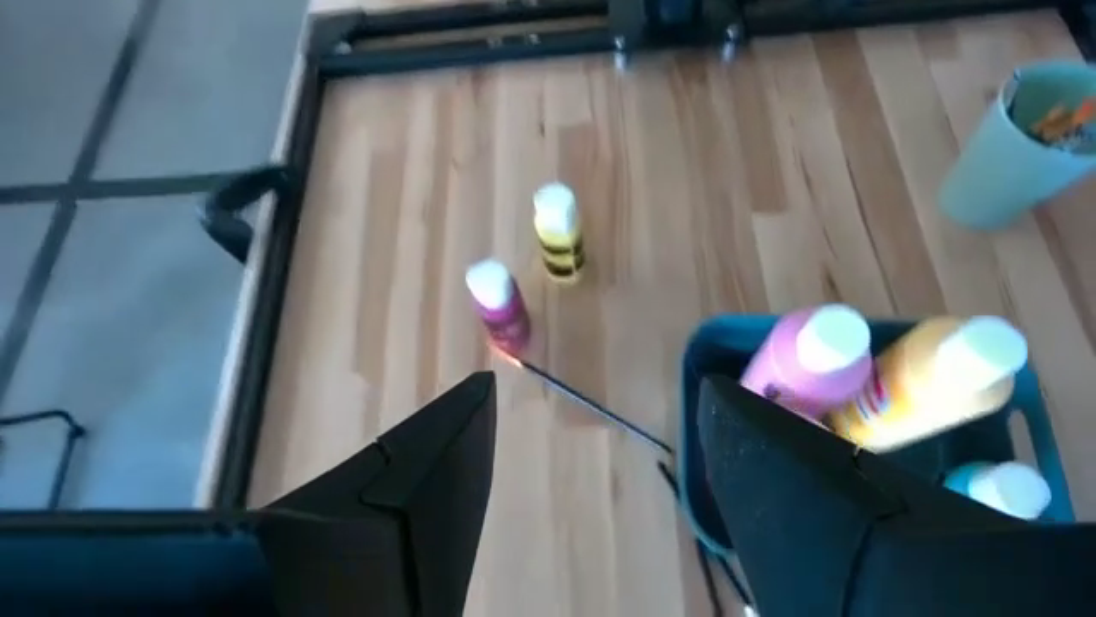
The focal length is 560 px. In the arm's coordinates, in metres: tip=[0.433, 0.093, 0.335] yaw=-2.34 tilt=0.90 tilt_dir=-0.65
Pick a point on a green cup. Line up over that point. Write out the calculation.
Green cup: at (1011, 172)
Where the gripper would land: (635, 576)
Error right in the image ≈ 0.279 m
Error up in the image ≈ 0.241 m
Image right, in the arm's axes = (cos(yaw), sin(yaw)) = (cos(-2.34), sin(-2.34)) = (-0.696, -0.718)
Image up, in the arm's axes = (-sin(yaw), cos(yaw)) = (0.718, -0.696)
Move = error right * image right + error up * image up = 0.279 * (-0.696, -0.718) + 0.241 * (0.718, -0.696) = (-0.021, -0.368) m
New position = tip + move = (0.433, 0.093) + (-0.021, -0.368) = (0.412, -0.275) m
Distance to move = sqrt((-0.021)^2 + (-0.368)^2) = 0.369 m
Lined up before the move (within 0.02 m)? 0.369 >= 0.02, so no
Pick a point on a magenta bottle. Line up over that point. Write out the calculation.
Magenta bottle: at (809, 369)
Where the gripper would land: (635, 576)
Error right in the image ≈ 0.092 m
Error up in the image ≈ 0.073 m
Image right, in the arm's axes = (cos(yaw), sin(yaw)) = (cos(-2.34), sin(-2.34)) = (-0.696, -0.718)
Image up, in the arm's axes = (-sin(yaw), cos(yaw)) = (0.718, -0.696)
Move = error right * image right + error up * image up = 0.092 * (-0.696, -0.718) + 0.073 * (0.718, -0.696) = (-0.012, -0.117) m
New position = tip + move = (0.433, 0.093) + (-0.012, -0.117) = (0.421, -0.024) m
Distance to move = sqrt((-0.012)^2 + (-0.117)^2) = 0.118 m
Lined up before the move (within 0.02 m)? 0.118 >= 0.02, so no
